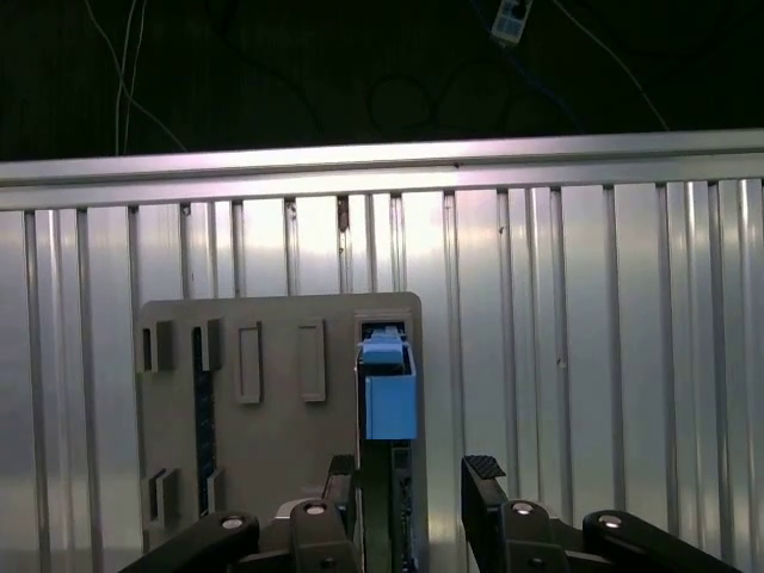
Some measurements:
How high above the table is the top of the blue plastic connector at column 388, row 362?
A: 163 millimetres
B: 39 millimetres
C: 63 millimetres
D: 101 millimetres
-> A
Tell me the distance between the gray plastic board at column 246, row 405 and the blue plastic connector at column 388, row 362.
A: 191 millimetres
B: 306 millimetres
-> A
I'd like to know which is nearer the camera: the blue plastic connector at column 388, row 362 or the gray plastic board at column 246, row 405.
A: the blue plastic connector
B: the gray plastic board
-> A
